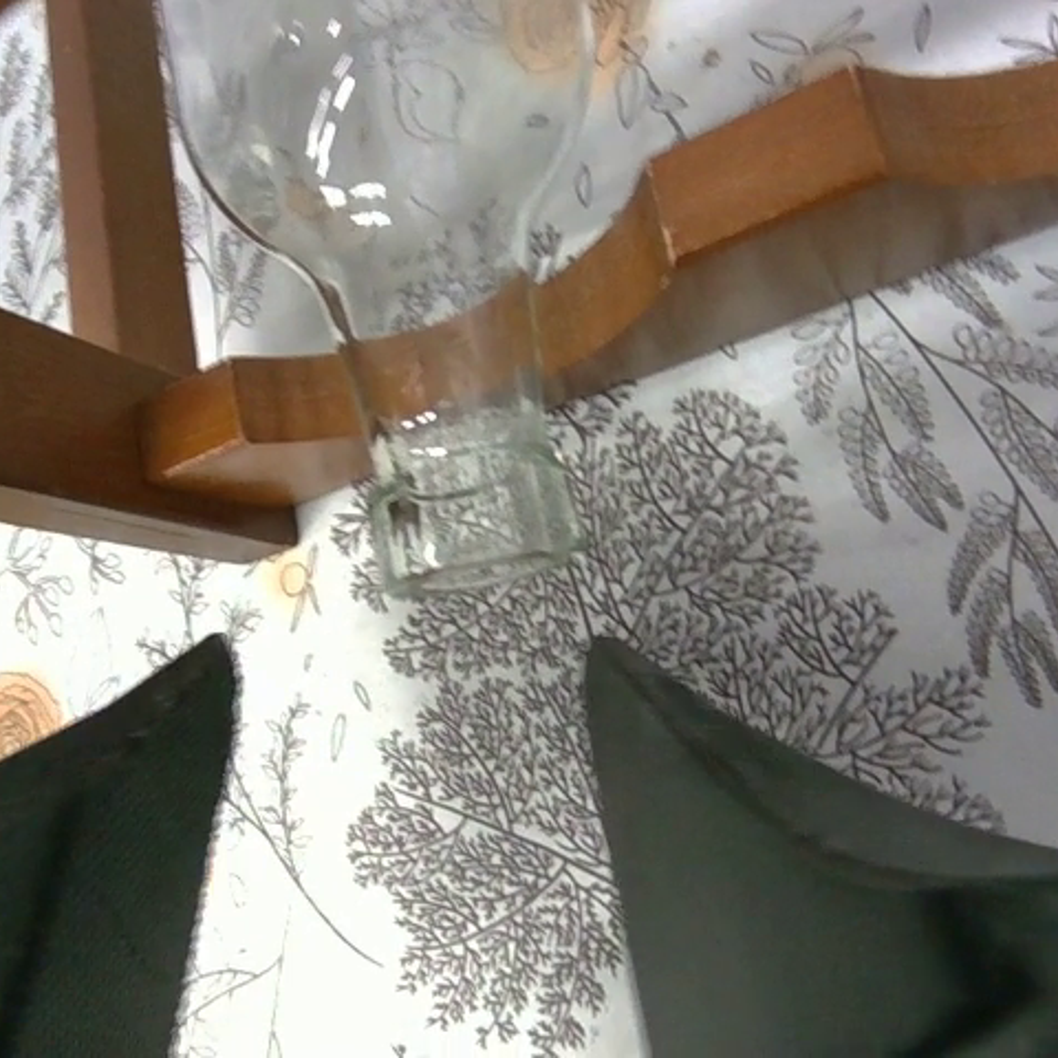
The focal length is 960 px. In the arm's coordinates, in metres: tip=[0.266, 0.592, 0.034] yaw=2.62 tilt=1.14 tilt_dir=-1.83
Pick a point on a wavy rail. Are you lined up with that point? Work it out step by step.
Wavy rail: pixel (774, 166)
Spot straight below the gripper: (481, 665)
Error right in the picture ≈ 0.062 m
Error up in the picture ≈ 0.054 m
Picture right, in the arm's axes = (cos(yaw), sin(yaw)) = (cos(2.62), sin(2.62)) = (-0.867, 0.498)
Picture up, in the arm's axes = (-sin(yaw), cos(yaw)) = (-0.498, -0.867)
Move = error right × picture right + error up × picture up = 0.062 × (-0.867, 0.498) + 0.054 × (-0.498, -0.867) = (-0.081, -0.016) m
Target = tip + move = (0.266, 0.592) + (-0.081, -0.016) = (0.185, 0.576) m
Length of the move = √((-0.081)² + (-0.016)²) = 0.083 m
Lined up (within 0.02 m)? 0.083 ≥ 0.02, so no
